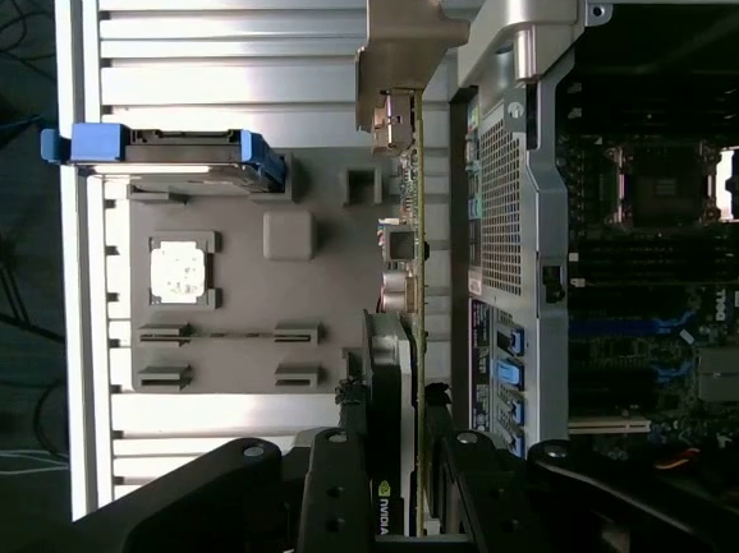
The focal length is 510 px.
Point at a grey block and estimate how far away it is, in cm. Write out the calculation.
Location: (287, 227)
Endpoints: (289, 208), (289, 261)
Size in the image = 261 − 208 = 53 px
Real size ≈ 3.0 cm
Depth = focal length × real size / size in the image = 510 × 3.0 / 53 = 28.9 cm
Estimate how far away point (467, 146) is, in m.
0.407
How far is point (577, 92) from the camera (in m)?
0.400
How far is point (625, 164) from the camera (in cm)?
41.3
